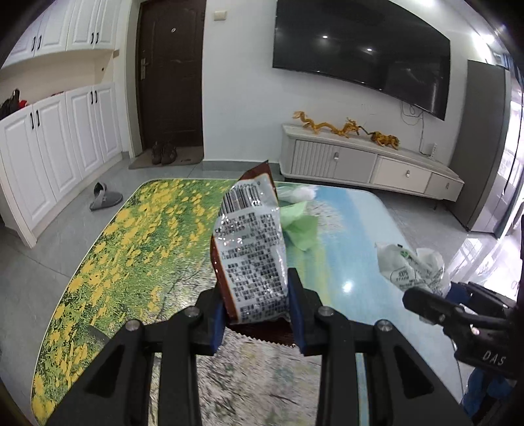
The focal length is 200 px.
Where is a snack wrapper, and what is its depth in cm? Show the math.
Location: (248, 249)
Edges: (210, 249), (283, 238)
Apparent size = sqrt((283 - 210)**2 + (249 - 238)**2) = 74 px
Actual size ~ 3.9 cm
Distance = focal length * actual size / apparent size = 200 * 3.9 / 74 = 10.5 cm
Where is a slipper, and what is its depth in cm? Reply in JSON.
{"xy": [106, 199], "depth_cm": 110.2}
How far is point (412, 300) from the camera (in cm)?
11.0
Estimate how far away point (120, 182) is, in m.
1.42
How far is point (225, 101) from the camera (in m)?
1.23
